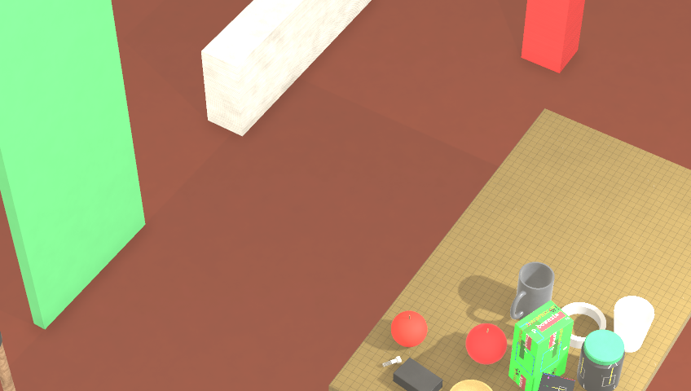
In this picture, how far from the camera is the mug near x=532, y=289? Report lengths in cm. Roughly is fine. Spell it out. two hundred ninety-eight centimetres
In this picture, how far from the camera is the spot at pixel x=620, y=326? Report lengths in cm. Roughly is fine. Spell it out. two hundred ninety-six centimetres
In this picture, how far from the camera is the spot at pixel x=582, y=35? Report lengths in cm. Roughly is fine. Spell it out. four hundred ninety-eight centimetres
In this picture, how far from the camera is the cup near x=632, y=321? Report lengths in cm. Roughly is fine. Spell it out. three hundred three centimetres
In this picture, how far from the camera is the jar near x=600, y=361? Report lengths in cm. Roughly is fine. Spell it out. two hundred eighty-seven centimetres
